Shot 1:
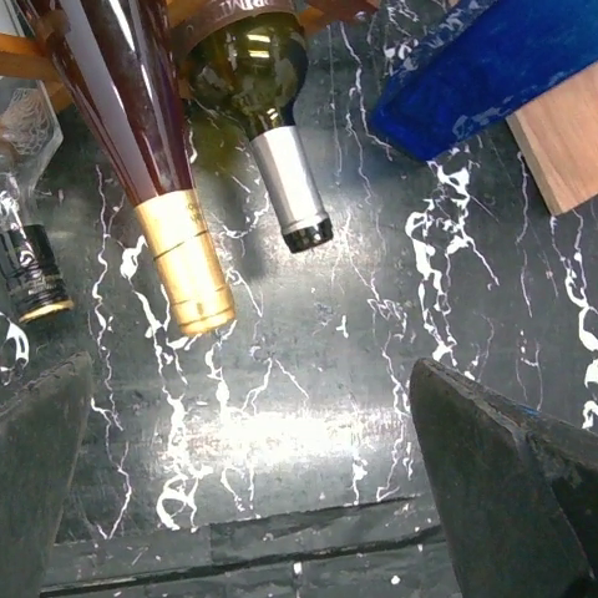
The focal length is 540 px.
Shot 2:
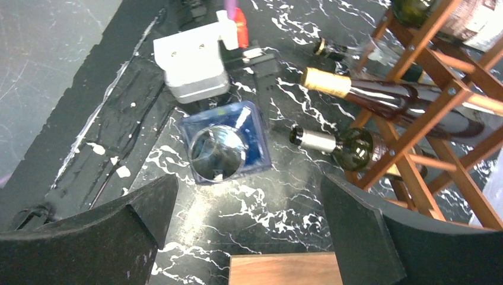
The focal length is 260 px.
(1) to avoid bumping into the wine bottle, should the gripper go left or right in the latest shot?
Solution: Left.
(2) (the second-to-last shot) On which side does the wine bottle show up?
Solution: Left.
